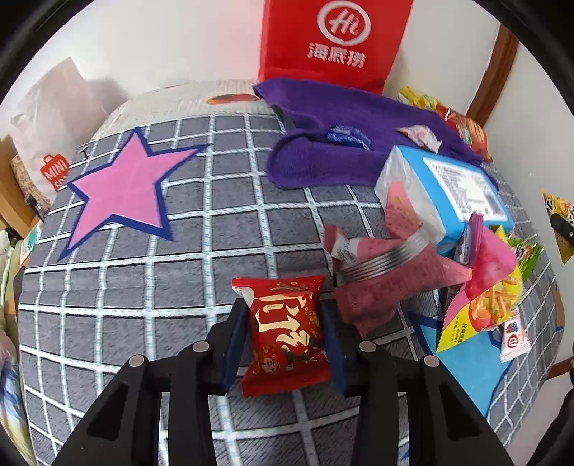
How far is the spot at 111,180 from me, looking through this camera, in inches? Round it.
~7 in.
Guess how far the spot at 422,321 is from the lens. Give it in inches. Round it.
~5 in.
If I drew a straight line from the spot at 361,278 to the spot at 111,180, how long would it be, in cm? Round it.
~24 cm.
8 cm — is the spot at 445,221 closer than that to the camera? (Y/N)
N.
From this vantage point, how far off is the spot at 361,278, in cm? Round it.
~11 cm.
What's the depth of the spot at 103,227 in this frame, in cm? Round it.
~14 cm.
